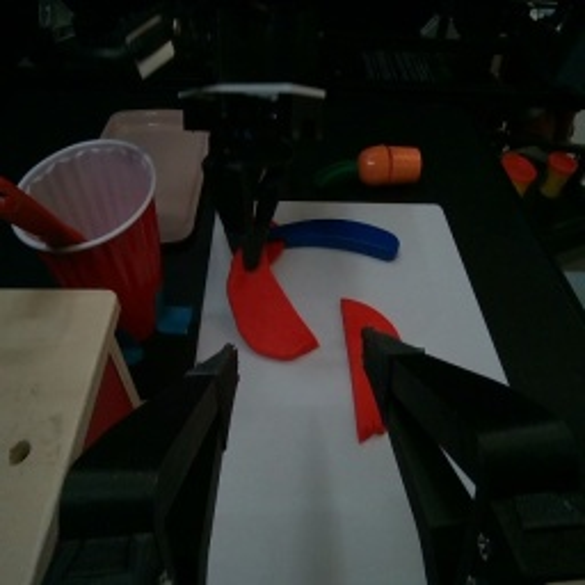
> Compute the norm of the vector from the tan block seen at <42, 389> to pixel <499, 215>.
(A) 25.9 cm (B) 14.5 cm (C) 8.2 cm (D) 46.0 cm
D
> Depth to the red cup seen at <92, 218>, please.
(A) 68.4 cm (B) 19.1 cm (C) 29.3 cm (D) 44.7 cm
C
> The white mat seen at <437, 316> vs the tan block seen at <42, 389>, which is nearer the lens?
(A) the tan block (B) the white mat
A
